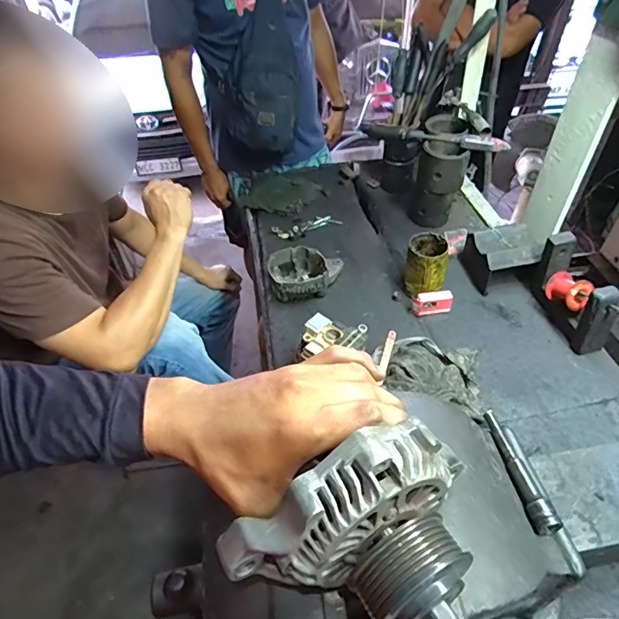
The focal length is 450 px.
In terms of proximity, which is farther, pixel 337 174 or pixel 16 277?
pixel 337 174

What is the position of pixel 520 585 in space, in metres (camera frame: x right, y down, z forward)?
(0.158, 0.207, 0.335)

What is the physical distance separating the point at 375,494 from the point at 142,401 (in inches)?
6.26

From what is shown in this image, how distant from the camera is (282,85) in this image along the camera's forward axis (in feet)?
3.533

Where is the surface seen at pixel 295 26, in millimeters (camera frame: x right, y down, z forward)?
(-33, -696, 1106)

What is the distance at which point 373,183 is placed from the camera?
3.929ft

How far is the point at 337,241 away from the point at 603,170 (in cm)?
196.9

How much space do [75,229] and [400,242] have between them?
2.392 ft

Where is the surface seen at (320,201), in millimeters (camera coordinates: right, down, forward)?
(30, -289, 1203)

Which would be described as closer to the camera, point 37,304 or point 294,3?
point 37,304

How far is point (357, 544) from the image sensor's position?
261mm

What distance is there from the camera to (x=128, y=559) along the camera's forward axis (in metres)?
1.451

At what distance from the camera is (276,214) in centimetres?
115.0

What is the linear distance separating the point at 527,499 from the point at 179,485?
1309 millimetres

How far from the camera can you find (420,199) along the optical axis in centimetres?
103.3

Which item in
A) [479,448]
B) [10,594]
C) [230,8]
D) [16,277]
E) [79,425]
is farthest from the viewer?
[10,594]

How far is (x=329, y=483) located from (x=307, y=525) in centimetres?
2.5

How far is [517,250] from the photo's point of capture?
0.854m

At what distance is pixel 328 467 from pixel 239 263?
217.2 cm

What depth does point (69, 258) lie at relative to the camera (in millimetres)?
911

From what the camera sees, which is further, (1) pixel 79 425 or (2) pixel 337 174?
(2) pixel 337 174

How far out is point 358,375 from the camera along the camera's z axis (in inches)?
12.05

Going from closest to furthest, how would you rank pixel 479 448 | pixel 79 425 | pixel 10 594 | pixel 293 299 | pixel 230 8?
1. pixel 79 425
2. pixel 479 448
3. pixel 293 299
4. pixel 230 8
5. pixel 10 594
